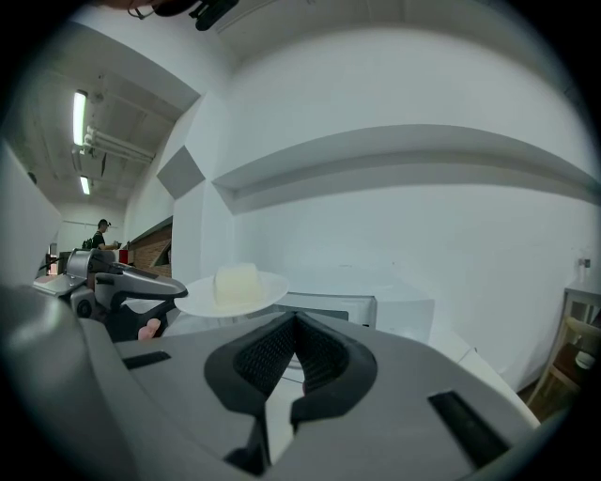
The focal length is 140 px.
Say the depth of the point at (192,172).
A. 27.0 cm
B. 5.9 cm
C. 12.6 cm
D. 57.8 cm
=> D.
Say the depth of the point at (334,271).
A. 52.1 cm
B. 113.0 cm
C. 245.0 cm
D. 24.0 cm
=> A.
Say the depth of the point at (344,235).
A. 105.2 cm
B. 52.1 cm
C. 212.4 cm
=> B.
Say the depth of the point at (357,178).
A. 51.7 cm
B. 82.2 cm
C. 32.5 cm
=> A.
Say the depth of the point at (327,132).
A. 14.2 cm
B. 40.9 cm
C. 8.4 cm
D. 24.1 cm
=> B.
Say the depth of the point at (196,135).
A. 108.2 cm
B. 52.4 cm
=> B.
